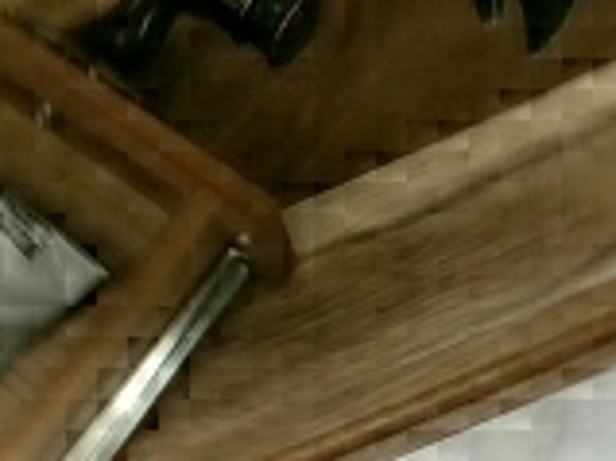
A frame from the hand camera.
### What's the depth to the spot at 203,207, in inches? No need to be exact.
12 inches

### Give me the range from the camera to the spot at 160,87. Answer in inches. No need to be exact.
16 inches

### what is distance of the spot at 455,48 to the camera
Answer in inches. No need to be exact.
16 inches

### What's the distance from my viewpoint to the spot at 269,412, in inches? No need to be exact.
15 inches

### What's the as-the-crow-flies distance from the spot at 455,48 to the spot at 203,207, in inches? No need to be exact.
6 inches

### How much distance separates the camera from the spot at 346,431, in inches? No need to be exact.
15 inches

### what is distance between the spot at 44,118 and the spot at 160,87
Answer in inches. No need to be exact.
2 inches

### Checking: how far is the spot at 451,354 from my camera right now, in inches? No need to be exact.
15 inches

